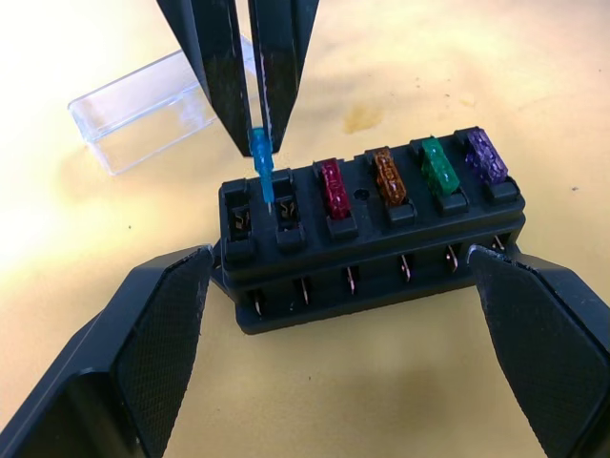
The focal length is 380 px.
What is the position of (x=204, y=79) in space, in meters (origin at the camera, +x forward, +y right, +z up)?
(0.087, -0.023, 0.034)

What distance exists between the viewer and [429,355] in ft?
0.385

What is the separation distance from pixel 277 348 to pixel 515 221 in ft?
0.287

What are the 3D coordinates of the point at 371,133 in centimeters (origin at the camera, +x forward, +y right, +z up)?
(17.9, 3.1, 4.5)

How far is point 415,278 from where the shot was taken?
0.420 ft

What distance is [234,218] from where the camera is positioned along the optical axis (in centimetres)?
12.7

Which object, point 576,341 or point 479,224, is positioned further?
point 479,224

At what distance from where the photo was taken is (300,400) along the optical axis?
0.113 m

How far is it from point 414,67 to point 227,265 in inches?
6.15

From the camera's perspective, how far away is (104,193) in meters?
0.172

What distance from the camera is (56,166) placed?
189mm

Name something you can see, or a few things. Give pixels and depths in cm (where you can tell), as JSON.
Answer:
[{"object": "teal fuse", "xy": [261, 157], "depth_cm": 11.7}, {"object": "fuse box", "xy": [371, 235], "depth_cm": 11.7}, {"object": "clear cover", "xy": [143, 111]}]

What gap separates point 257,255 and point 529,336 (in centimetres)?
7.4

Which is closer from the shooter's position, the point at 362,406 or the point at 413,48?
the point at 362,406

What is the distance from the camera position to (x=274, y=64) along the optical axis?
9.0 cm

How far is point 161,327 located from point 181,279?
0.013 meters

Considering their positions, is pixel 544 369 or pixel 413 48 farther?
pixel 413 48

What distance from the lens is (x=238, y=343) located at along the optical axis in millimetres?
129
